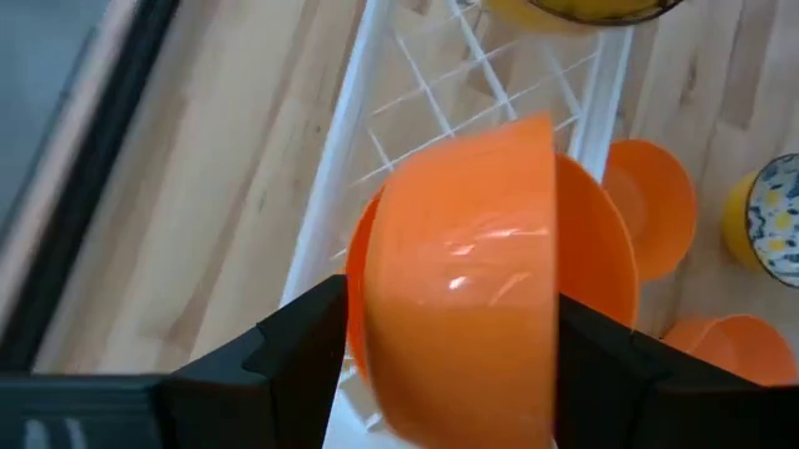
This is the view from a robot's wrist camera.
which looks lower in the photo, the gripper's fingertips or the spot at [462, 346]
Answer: In the photo, the spot at [462, 346] appears lower than the gripper's fingertips.
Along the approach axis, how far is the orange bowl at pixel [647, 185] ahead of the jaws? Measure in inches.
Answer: Close to 10.7 in.
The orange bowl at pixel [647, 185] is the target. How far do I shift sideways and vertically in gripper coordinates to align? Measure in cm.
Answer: Shift 21.8 cm right and 3.5 cm down.
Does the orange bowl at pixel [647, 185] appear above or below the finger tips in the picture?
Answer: The orange bowl at pixel [647, 185] appears above the finger tips in the picture.
